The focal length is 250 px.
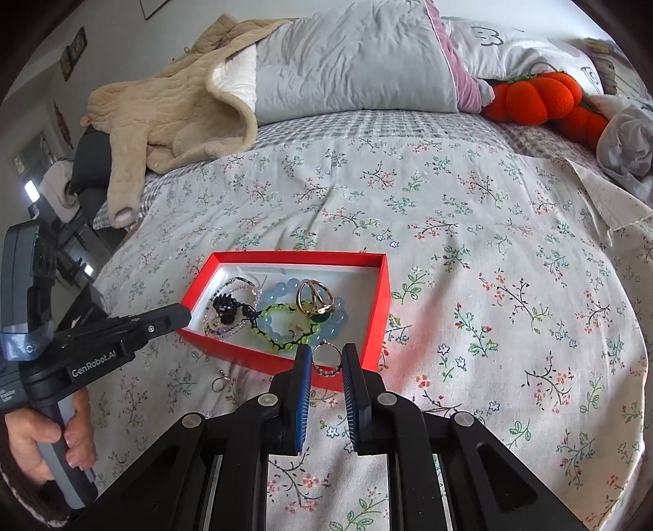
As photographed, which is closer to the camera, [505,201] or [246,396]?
[246,396]

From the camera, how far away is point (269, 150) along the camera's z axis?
0.435 meters

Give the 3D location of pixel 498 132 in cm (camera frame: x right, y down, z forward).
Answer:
(43.8, -39.9, 44.2)

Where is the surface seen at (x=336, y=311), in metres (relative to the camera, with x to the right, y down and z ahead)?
(0.006, 0.017, 0.175)

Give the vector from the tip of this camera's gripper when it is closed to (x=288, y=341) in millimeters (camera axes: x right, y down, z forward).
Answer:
(-27, -1, 33)

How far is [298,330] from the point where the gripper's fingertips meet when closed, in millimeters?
45

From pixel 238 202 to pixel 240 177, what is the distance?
0.203 ft

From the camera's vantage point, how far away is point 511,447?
118 mm

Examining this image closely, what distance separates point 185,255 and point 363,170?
311 millimetres

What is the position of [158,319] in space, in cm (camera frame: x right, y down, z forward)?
(-12.5, 2.3, 15.4)

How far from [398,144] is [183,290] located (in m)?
0.399

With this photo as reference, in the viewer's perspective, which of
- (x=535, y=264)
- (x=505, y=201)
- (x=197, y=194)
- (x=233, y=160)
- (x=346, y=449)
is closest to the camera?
(x=346, y=449)

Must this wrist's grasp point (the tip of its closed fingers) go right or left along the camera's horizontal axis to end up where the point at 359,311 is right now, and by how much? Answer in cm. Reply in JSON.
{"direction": "right", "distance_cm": 2.1}

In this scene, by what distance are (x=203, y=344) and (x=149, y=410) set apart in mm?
122

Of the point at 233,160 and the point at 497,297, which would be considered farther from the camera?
the point at 233,160

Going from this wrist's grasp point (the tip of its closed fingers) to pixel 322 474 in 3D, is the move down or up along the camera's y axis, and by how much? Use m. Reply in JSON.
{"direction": "down", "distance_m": 0.096}

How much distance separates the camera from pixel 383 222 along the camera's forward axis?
282mm

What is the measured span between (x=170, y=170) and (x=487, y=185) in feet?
2.890

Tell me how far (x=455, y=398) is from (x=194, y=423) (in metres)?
0.171

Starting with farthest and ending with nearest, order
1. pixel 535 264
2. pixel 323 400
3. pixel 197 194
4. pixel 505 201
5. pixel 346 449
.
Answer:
pixel 197 194 > pixel 505 201 > pixel 535 264 > pixel 323 400 > pixel 346 449

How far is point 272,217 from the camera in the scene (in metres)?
0.366

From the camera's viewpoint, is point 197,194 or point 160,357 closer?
point 160,357

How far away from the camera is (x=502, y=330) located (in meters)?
0.175

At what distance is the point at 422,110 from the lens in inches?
20.46

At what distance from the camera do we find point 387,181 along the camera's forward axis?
35.5 cm

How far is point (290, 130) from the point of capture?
51.9 centimetres

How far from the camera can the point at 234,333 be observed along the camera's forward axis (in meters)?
0.182
